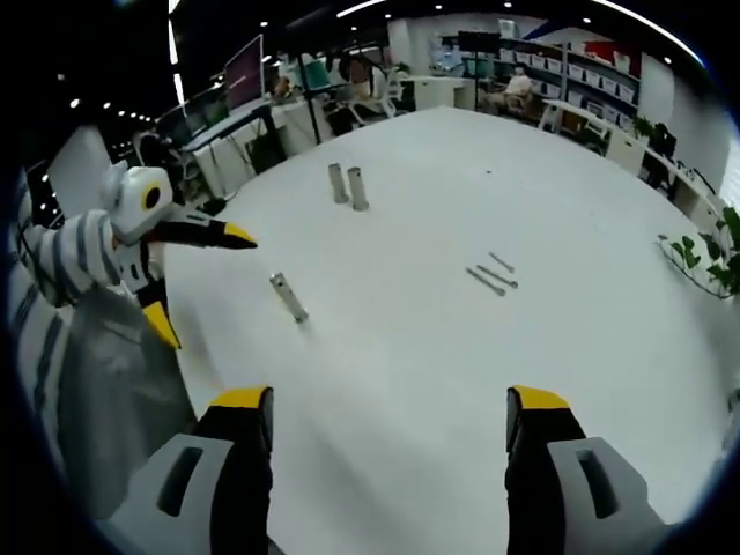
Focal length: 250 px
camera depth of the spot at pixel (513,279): 25 cm
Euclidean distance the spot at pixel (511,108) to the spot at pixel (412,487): 438 cm
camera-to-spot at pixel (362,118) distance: 185 cm
